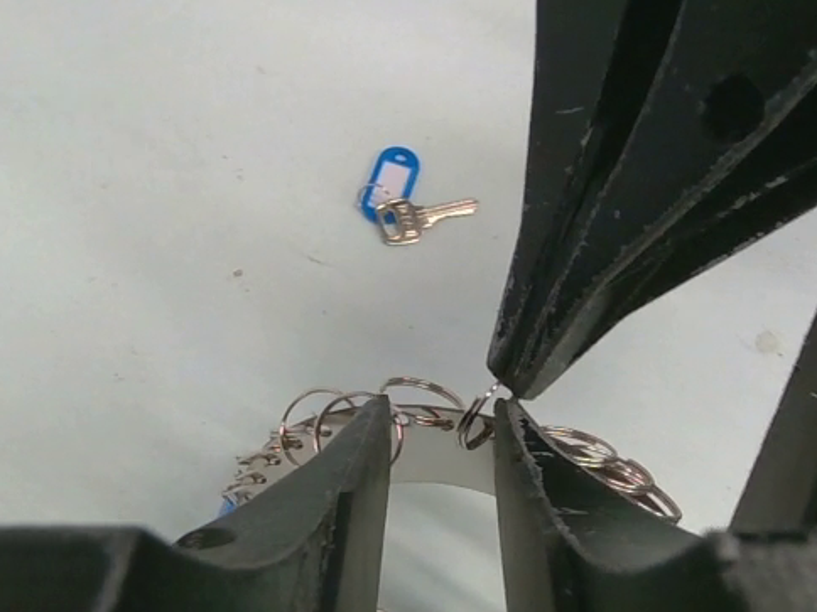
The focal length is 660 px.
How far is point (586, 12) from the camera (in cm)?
9.5
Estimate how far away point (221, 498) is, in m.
0.269
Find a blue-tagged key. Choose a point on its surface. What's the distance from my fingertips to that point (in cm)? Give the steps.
Where the fingertips would meet: at (440, 413), depth ≈ 14.9 cm
Blue-tagged key: at (395, 174), depth ≈ 34.5 cm
Ahead = object depth − fingertip depth = 34.5 − 14.9 = 19.6 cm
Right of the fingertips ≈ -2.6 cm
Down from the fingertips ≈ -10.2 cm
Total distance = √(ahead² + right² + down²) = √(19.6² + (-2.6)² + (-10.2)²) = 22.2 cm
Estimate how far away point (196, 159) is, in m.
0.343
